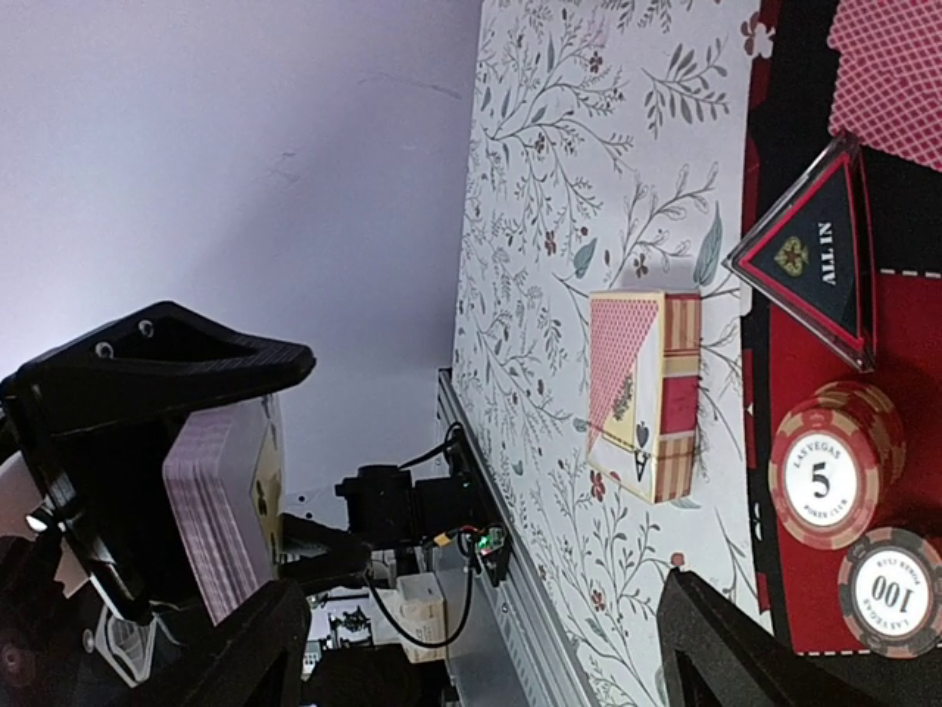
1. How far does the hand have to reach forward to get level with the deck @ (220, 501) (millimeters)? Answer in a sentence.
The along-axis distance from the fingertips to the deck @ (220, 501) works out to 6 mm.
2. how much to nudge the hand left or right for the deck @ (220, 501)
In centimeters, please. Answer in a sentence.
For the fingers to line up with the deck @ (220, 501), the hand should shift 5.2 cm left.
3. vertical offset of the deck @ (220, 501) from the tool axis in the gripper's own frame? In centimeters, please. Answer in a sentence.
In gripper coordinates, the vertical correction needed to align with the deck @ (220, 501) is 2.2 cm up.
